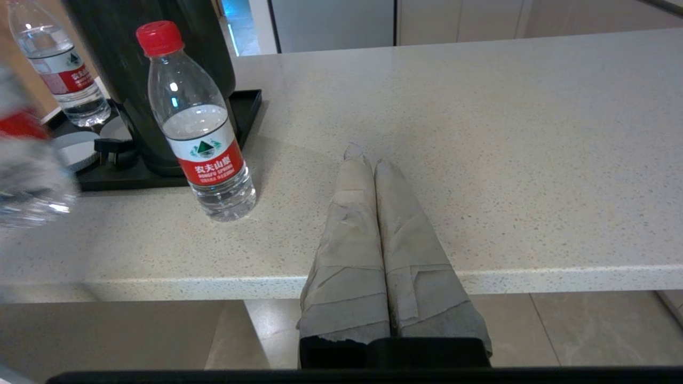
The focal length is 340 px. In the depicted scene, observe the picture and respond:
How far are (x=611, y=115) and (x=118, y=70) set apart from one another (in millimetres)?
637

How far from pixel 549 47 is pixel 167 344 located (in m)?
1.146

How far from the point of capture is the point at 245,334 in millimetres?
1157

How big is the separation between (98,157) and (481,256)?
0.525m

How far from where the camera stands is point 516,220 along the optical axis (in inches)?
13.97

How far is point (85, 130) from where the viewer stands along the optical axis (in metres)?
0.555

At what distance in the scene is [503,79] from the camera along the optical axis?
58.7 cm

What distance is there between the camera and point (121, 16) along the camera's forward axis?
0.328 m

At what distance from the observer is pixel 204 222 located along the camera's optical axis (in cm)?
39.2

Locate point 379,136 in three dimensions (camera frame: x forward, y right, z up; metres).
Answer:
(0.484, 0.052, 0.076)

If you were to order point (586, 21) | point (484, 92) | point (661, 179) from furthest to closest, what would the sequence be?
1. point (586, 21)
2. point (484, 92)
3. point (661, 179)

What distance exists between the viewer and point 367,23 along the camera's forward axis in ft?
5.751

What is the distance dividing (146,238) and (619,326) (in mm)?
1402

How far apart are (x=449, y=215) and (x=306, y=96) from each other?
13.46 inches

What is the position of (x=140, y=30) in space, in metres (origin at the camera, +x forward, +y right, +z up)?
(0.262, -0.155, 0.124)

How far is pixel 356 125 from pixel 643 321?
126.1 centimetres

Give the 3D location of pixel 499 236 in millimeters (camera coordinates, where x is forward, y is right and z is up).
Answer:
(343, 158, -46)

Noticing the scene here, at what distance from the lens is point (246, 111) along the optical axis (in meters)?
0.556

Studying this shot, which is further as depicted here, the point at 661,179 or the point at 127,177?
the point at 127,177

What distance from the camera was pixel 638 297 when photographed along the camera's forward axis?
1.164 meters

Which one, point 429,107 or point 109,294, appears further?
point 429,107

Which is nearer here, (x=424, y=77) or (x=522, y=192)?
(x=522, y=192)

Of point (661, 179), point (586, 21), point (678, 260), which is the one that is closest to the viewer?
point (678, 260)
